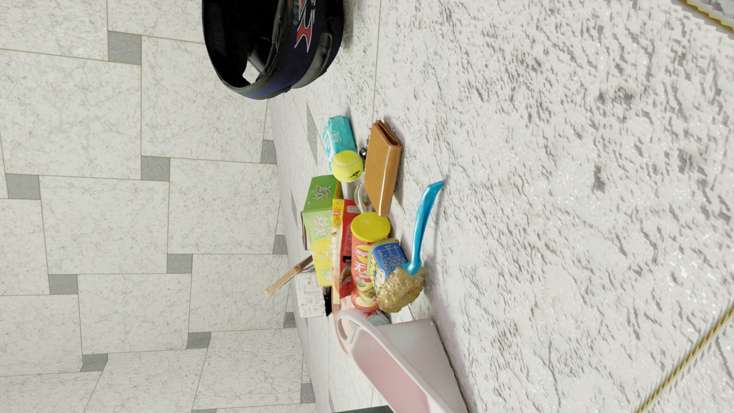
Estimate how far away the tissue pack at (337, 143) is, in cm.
116.3
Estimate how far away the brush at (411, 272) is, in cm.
75.5
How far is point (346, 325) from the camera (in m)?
1.285
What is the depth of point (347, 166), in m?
1.036
